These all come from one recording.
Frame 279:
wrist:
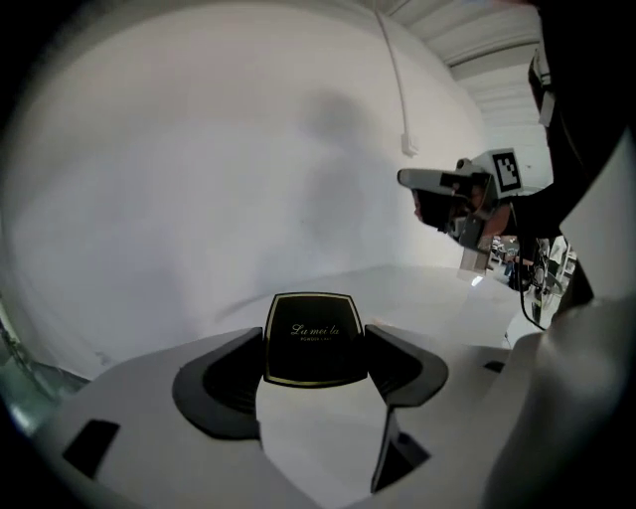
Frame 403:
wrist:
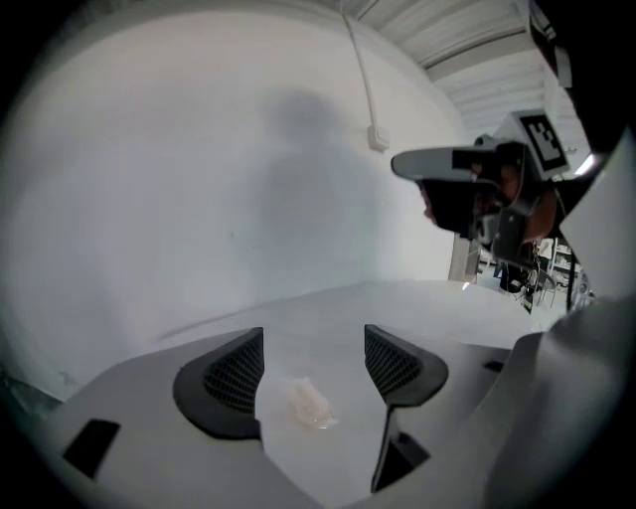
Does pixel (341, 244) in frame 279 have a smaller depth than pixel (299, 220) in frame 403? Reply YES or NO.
NO
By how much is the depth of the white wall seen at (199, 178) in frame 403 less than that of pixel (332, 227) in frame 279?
10 inches
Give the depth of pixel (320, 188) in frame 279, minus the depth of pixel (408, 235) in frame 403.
-6 inches
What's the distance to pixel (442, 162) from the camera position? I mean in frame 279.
26 inches
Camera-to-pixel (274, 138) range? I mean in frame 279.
15 inches
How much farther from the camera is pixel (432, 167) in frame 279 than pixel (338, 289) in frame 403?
5 inches
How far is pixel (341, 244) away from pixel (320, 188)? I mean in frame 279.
8 inches
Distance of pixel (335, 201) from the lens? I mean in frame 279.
20 inches
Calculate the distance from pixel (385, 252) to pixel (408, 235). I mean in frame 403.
7 inches
